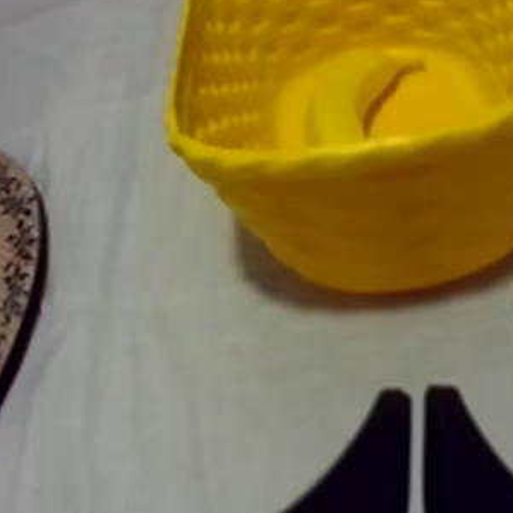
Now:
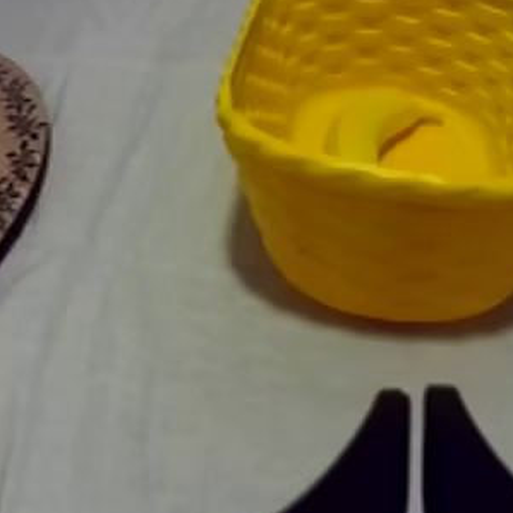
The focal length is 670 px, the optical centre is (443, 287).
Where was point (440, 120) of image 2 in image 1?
[421, 65]
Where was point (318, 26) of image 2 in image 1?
[267, 12]
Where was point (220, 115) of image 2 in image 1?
[172, 143]
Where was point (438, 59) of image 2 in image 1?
[400, 4]
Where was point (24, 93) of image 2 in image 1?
[9, 173]
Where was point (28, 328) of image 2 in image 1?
[68, 401]
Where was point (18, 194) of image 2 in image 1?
[25, 275]
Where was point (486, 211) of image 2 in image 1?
[466, 156]
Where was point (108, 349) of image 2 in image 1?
[148, 398]
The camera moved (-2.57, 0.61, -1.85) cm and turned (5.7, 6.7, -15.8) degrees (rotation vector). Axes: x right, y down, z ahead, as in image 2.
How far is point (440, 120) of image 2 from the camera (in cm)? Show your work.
Match in image 1: (421, 65)
Lens distortion: too large to triangulate
Depth ≈ 43.6 cm
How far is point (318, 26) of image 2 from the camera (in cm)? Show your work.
Match in image 1: (267, 12)
Lens distortion: too large to triangulate
Depth ≈ 38.8 cm
